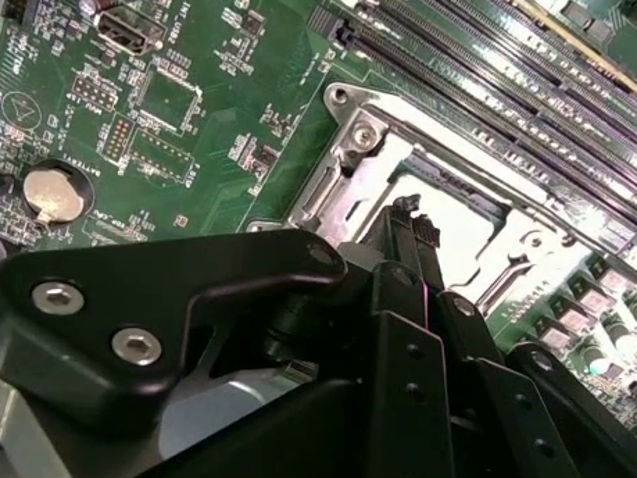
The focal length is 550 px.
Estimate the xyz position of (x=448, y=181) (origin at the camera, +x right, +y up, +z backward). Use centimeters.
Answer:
(4.3, 1.9, -18.0)

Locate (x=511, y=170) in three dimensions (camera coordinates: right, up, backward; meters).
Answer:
(0.064, 0.023, -0.178)

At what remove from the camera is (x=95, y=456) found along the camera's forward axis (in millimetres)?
69

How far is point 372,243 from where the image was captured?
0.552 feet

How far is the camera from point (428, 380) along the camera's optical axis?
8.7cm

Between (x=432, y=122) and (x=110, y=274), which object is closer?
(x=110, y=274)

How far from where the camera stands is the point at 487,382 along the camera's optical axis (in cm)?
9.4

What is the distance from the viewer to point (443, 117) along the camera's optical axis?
6.82 inches

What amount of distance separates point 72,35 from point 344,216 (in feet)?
0.32

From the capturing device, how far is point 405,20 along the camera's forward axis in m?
0.16

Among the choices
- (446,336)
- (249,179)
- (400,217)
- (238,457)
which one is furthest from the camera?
(249,179)

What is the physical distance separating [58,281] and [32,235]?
14.8 centimetres

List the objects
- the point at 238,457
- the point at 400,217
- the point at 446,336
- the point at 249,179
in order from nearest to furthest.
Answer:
the point at 238,457
the point at 446,336
the point at 400,217
the point at 249,179

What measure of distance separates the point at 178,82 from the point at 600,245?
0.501 feet

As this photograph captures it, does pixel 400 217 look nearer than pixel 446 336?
No

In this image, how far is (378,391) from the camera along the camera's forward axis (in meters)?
0.08

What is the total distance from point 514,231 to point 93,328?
14.5 centimetres

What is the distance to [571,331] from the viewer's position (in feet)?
0.67

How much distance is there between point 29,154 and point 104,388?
15.1 centimetres

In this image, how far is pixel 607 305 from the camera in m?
0.19

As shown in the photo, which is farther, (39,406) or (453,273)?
(453,273)

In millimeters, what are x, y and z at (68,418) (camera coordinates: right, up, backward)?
(-32, -23, -71)
